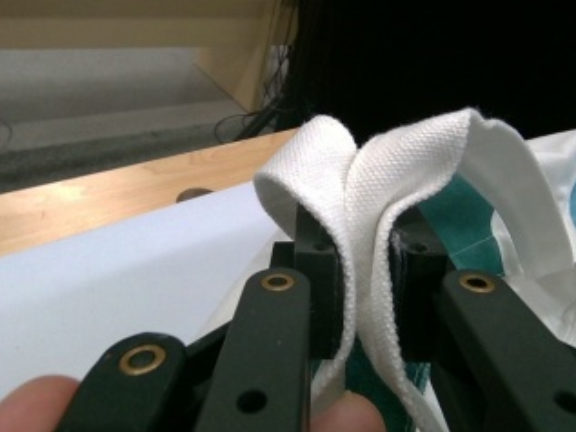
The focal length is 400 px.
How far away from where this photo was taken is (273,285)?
0.236 ft

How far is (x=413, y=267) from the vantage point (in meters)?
0.078

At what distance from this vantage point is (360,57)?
1.368m

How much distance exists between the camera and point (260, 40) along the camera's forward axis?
1.766 meters

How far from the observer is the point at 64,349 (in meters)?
0.262

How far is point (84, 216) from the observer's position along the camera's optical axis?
14.64 inches

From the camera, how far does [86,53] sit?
2.051 metres

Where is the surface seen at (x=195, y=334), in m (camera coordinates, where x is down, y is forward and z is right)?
(0.085, 0.287, -0.066)

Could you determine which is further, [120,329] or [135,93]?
[135,93]

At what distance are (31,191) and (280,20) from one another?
1.561m

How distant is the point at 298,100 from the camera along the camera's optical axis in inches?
61.45

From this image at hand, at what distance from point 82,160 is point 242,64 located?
888mm

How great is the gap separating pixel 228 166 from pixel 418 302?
41.6cm

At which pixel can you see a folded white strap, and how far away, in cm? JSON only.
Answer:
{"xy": [400, 169], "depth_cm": 9.1}

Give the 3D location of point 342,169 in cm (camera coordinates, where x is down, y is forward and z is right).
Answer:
(-1.1, 9.7, 1.4)

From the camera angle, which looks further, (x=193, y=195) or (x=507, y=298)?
(x=193, y=195)

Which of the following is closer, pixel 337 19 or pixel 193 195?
pixel 193 195

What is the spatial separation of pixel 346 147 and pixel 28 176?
152.1 centimetres
